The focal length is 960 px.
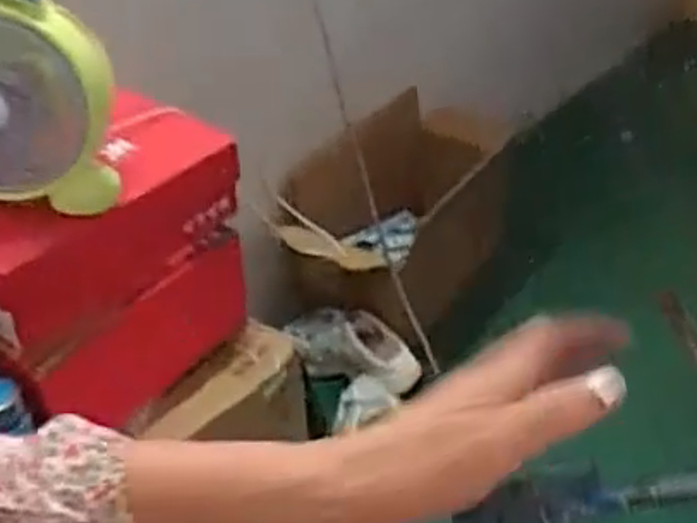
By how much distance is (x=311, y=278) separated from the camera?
1.578 metres

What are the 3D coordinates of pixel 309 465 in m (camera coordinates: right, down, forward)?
(-0.015, 0.079, 0.389)

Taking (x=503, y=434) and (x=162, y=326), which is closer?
(x=503, y=434)

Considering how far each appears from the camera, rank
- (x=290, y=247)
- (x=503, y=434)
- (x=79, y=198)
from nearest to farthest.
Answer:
(x=503, y=434), (x=79, y=198), (x=290, y=247)

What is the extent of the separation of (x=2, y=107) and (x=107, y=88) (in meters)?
0.109

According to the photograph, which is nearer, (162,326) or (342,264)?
(162,326)

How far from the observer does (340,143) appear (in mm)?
1715

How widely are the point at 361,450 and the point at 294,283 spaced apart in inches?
47.58

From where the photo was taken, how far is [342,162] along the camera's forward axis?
1.727m

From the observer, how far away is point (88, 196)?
1.033m

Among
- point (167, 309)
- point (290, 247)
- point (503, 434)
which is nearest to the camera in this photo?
point (503, 434)

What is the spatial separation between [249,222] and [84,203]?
54.1cm

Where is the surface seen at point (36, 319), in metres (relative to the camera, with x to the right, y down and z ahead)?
(-0.331, 0.059, 1.061)

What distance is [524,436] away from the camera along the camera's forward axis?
37.9cm

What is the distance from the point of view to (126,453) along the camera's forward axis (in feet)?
1.313

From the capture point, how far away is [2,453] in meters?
0.389

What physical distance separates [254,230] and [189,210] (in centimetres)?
48.3

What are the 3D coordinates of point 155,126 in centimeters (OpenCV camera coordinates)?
(-23.1, -16.4, 115.8)

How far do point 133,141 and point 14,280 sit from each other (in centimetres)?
21.5

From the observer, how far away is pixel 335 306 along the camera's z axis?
1612 mm

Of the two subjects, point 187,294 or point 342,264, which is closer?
point 187,294

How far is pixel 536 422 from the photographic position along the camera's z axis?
379mm

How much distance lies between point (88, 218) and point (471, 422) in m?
0.745
